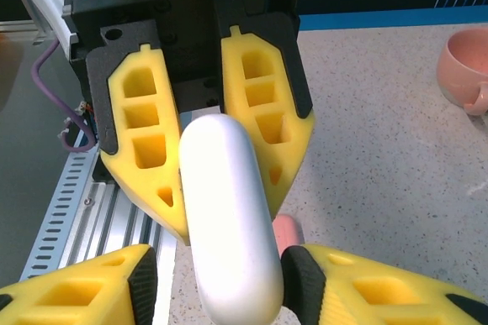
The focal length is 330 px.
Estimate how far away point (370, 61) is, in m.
0.560
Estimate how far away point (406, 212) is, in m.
0.379
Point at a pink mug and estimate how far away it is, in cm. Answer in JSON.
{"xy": [464, 93], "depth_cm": 43.8}
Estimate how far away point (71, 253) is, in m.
0.376
